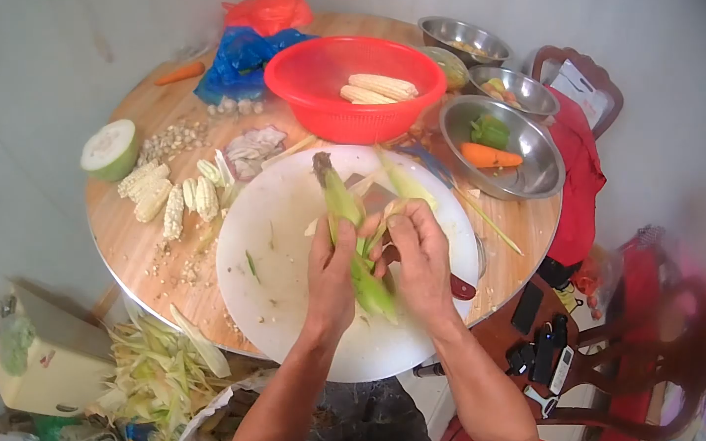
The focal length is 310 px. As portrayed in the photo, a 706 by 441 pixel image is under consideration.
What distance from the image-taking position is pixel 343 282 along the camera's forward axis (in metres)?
0.31

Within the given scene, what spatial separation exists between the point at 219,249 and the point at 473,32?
1074 millimetres

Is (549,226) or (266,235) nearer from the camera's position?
(266,235)

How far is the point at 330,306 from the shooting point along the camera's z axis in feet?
1.01

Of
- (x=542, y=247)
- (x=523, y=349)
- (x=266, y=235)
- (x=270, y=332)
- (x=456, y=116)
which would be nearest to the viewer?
(x=270, y=332)

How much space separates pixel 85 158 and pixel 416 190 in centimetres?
72.5

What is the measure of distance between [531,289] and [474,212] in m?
0.44

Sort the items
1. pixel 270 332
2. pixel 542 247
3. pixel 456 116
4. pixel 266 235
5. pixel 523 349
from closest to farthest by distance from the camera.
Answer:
pixel 270 332 < pixel 266 235 < pixel 542 247 < pixel 456 116 < pixel 523 349

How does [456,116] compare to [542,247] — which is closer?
[542,247]

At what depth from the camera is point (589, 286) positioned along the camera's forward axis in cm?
117.4

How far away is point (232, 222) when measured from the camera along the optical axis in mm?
482

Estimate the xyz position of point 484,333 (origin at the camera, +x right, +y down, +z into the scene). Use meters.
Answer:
(0.358, 0.293, 0.719)

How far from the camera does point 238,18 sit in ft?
2.90

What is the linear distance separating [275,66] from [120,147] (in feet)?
1.28

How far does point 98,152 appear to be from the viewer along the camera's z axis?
0.50 m

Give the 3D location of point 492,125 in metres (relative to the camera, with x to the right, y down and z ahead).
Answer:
(0.331, -0.223, 0.639)

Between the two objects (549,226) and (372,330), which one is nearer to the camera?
(372,330)

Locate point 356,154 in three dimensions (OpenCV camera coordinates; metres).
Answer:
(0.007, -0.126, 0.576)

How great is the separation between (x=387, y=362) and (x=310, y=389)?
0.402 ft

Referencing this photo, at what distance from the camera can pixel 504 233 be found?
0.54m

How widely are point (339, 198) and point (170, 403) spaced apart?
0.74m

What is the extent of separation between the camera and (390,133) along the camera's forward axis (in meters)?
0.59

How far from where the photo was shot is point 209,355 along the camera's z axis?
0.38m
